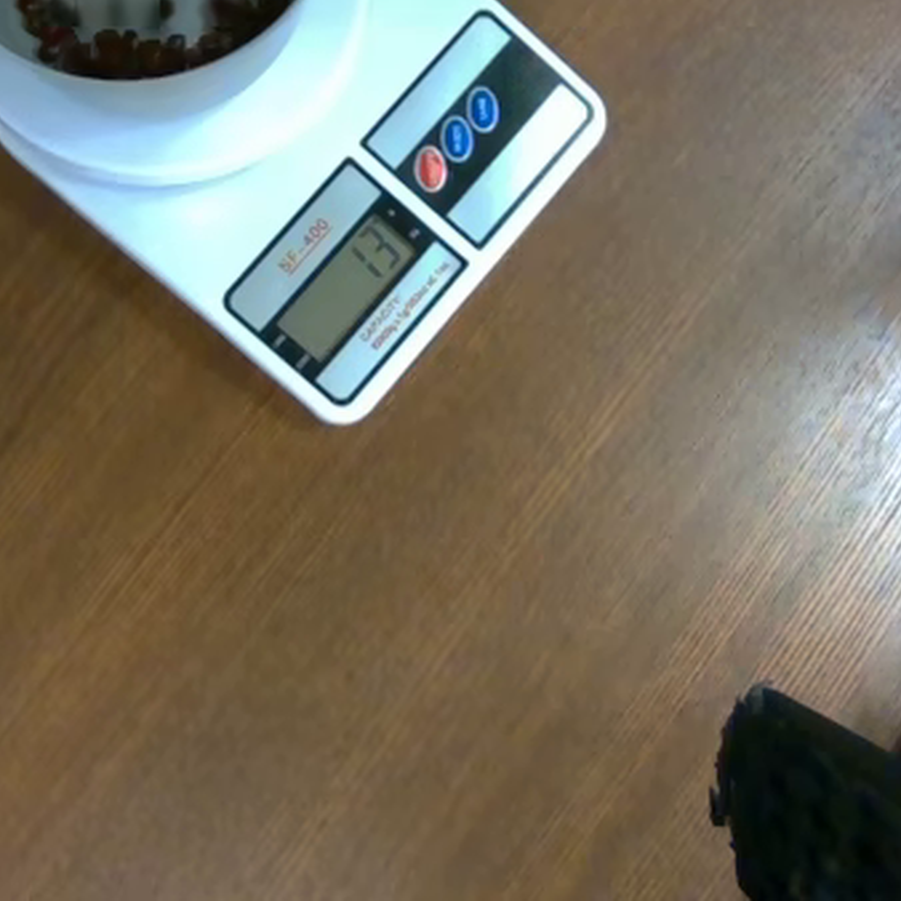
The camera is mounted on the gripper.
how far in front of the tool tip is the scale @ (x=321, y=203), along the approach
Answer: 9.0 inches
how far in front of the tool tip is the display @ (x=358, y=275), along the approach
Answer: 8.6 inches
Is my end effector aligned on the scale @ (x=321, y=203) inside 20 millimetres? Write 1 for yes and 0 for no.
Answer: 1
